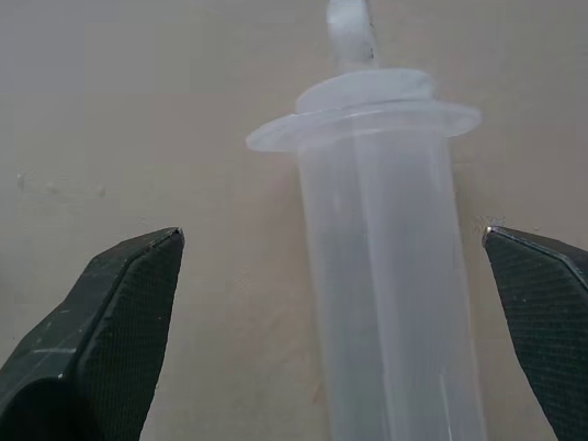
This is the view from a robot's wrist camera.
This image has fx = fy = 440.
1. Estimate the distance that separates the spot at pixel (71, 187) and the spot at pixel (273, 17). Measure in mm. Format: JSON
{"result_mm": 82}
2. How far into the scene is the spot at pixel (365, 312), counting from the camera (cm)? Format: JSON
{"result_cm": 10.2}
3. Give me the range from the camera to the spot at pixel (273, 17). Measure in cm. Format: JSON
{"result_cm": 13.4}
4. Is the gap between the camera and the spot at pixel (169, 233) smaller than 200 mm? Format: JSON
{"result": true}
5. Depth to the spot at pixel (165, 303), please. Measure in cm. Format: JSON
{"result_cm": 8.7}
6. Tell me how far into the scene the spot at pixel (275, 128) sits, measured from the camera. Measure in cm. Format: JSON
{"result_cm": 11.2}
